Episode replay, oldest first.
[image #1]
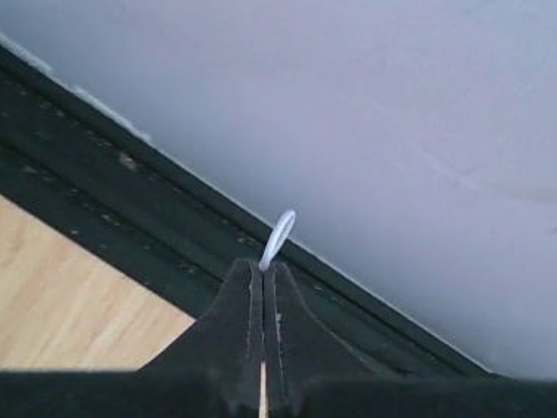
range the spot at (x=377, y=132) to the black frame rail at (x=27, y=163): 7 inches
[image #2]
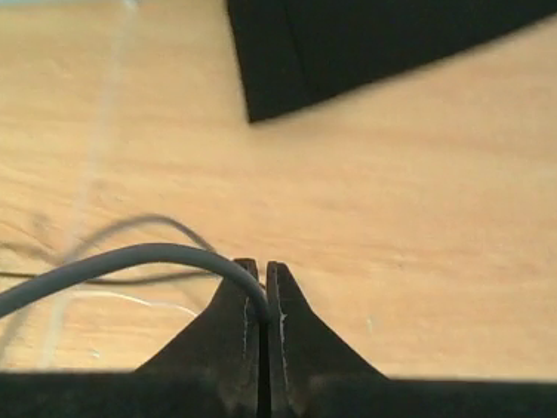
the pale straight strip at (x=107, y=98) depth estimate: 15 inches
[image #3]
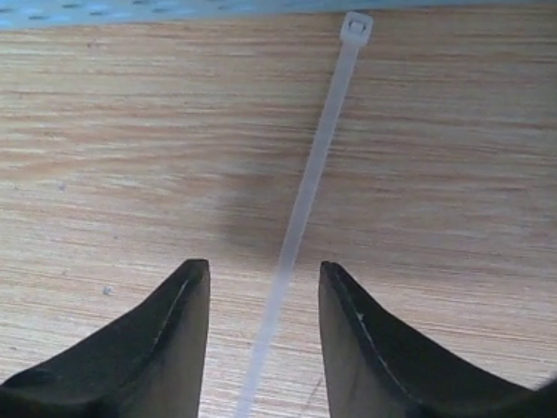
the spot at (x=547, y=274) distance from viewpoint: 6 inches
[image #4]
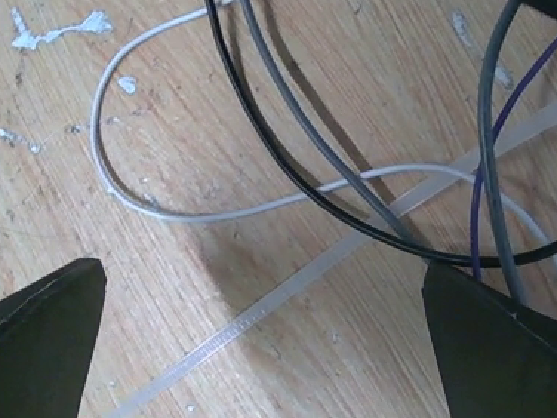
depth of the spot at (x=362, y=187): 6 inches
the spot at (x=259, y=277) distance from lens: 7 inches
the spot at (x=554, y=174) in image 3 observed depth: 6 inches
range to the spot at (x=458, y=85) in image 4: 6 inches
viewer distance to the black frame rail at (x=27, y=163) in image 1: 12 inches
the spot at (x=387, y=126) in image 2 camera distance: 15 inches
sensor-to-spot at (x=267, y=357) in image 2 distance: 3 inches
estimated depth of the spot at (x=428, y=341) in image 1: 15 inches
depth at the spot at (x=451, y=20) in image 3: 6 inches
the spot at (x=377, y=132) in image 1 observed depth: 11 inches
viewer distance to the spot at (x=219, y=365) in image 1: 3 inches
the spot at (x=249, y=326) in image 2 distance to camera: 4 inches
